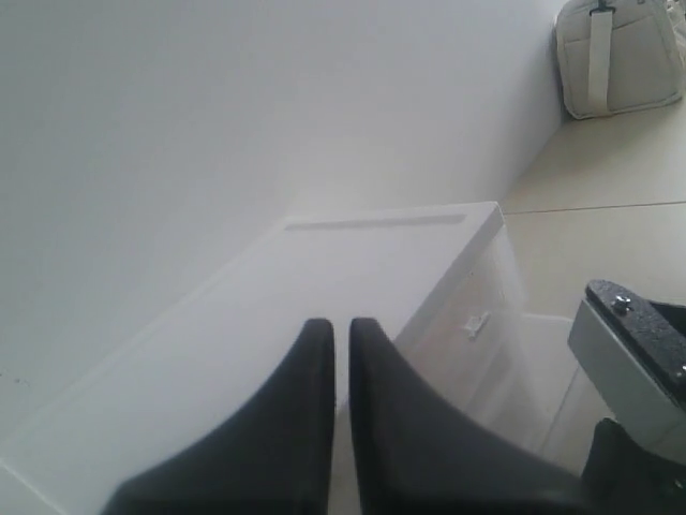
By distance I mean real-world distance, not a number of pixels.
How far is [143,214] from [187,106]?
10.7 centimetres

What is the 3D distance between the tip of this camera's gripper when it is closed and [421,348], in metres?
0.222

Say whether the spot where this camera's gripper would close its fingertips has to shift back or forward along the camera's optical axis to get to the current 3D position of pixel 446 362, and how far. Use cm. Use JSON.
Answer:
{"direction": "forward", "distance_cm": 23.7}

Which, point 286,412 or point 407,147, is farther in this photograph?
point 407,147

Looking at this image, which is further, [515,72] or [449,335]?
[515,72]

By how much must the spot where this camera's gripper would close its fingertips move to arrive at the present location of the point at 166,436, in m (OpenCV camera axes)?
(-0.106, 0.089, 0.199)

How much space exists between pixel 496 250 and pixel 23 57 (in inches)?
14.87

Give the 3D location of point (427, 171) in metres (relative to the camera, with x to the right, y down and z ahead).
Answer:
(0.129, -0.093, 0.786)

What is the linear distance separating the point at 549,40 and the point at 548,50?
25 millimetres

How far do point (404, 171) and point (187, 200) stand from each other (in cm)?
35.2

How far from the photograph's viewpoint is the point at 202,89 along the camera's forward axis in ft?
1.622

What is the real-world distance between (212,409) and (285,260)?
0.181m

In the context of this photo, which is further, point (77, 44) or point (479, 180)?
point (479, 180)

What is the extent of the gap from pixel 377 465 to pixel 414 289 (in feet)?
0.956

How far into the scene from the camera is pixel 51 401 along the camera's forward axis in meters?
0.409

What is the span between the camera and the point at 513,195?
3.208 feet

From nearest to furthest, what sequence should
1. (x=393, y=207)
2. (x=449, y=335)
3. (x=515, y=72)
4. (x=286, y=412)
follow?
(x=286, y=412) < (x=449, y=335) < (x=393, y=207) < (x=515, y=72)

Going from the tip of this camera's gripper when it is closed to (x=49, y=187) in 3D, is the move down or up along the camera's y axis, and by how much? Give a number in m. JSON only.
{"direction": "up", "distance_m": 0.067}

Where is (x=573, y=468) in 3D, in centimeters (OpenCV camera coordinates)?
(19.8, 19.9, 45.3)

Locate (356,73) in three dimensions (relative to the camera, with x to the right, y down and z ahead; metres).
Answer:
(0.019, -0.200, 0.661)

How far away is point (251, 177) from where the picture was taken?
54.1 centimetres

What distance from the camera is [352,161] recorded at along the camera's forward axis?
65.9cm

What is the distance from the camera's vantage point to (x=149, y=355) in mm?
418

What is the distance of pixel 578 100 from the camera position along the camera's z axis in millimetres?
1177

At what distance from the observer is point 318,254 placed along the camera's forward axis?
0.463m

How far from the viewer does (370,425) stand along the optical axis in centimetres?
7.2

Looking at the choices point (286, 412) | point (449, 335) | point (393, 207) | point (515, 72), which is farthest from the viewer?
point (515, 72)
